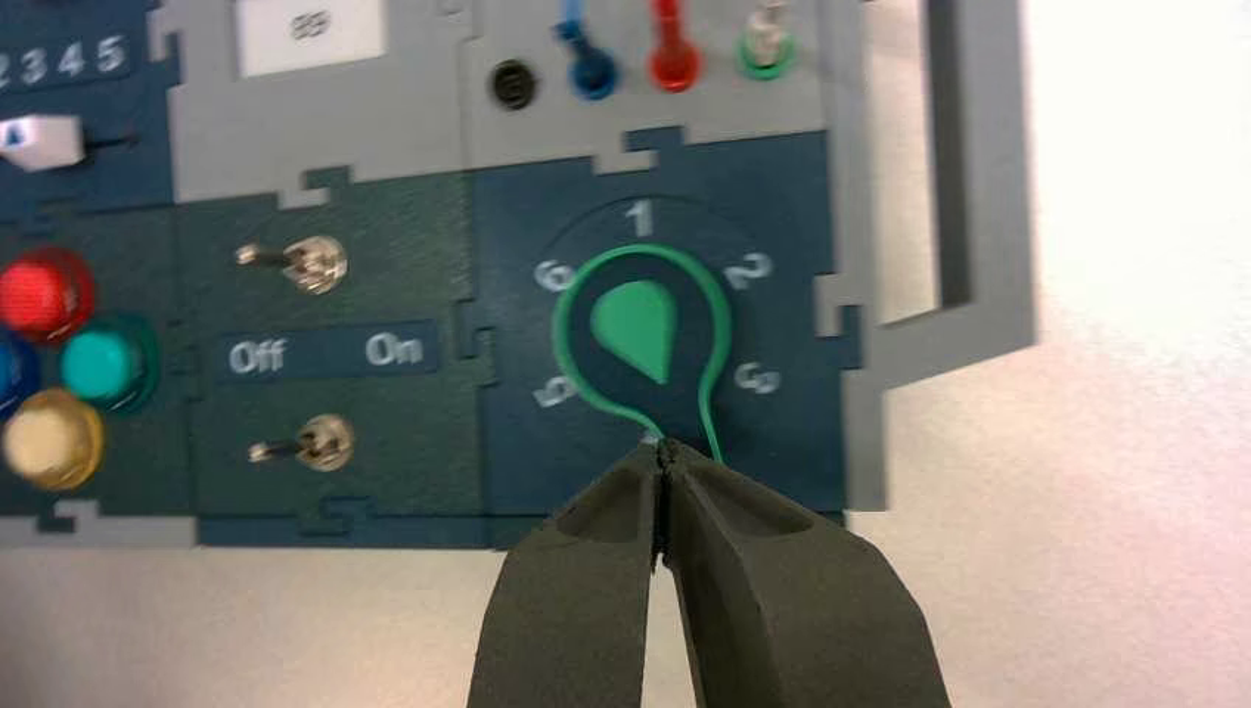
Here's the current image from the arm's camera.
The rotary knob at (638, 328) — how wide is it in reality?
2.0 cm
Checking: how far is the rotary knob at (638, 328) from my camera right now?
14.7 cm
